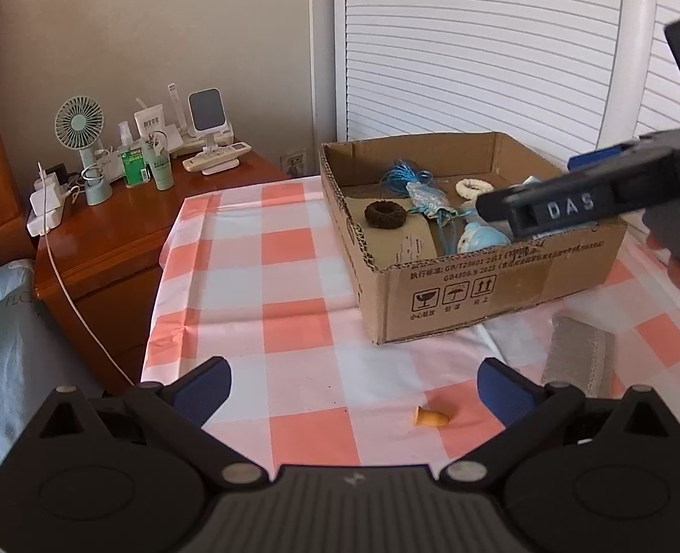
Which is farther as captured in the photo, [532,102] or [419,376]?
[532,102]

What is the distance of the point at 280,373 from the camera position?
0.281m

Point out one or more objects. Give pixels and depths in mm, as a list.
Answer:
- orange earplug (430,419): 238 mm
- grey cloth (579,356): 261 mm
- box (461,295): 277 mm
- wooden nightstand (118,244): 520 mm

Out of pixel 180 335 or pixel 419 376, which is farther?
pixel 180 335

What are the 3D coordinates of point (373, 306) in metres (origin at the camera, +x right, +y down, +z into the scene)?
(0.024, 0.021, 0.269)

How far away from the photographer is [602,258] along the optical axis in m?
0.295

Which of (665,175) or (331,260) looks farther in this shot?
(331,260)

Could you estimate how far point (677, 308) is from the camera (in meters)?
0.290

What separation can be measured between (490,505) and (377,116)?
976mm

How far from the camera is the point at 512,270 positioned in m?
0.274

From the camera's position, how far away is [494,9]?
1.672ft

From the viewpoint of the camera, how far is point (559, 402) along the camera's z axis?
0.260 feet

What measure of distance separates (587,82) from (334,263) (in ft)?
1.575

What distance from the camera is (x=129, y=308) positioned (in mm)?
573

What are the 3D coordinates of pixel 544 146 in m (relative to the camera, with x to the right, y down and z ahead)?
(0.350, -0.222, 0.562)

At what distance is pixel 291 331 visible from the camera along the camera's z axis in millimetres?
313

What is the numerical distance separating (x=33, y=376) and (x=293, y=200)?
1.439ft

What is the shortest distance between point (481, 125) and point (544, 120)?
5.71 inches
